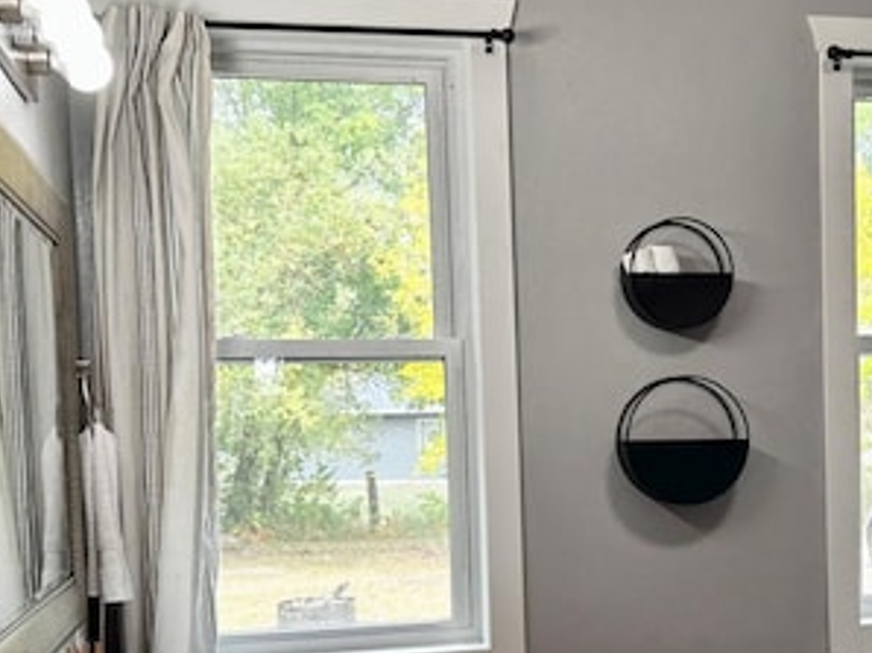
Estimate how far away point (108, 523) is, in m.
2.65
